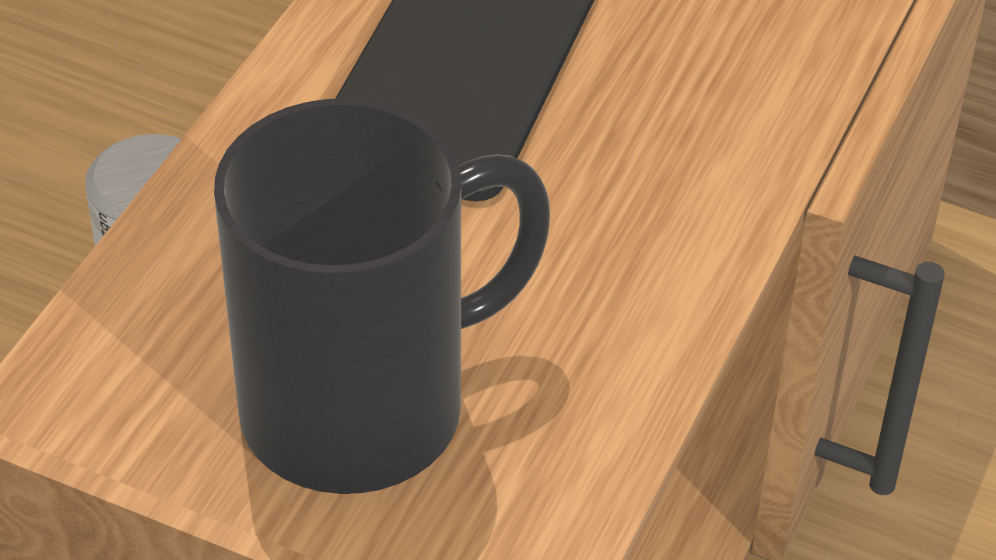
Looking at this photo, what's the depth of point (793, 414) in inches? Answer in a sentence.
That's 35.6 inches.

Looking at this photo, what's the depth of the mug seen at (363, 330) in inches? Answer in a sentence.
That's 26.6 inches.

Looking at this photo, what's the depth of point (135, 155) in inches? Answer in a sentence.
That's 37.5 inches.

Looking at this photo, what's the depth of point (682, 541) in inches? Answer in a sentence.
That's 38.5 inches.

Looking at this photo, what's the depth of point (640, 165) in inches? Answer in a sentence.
That's 33.0 inches.

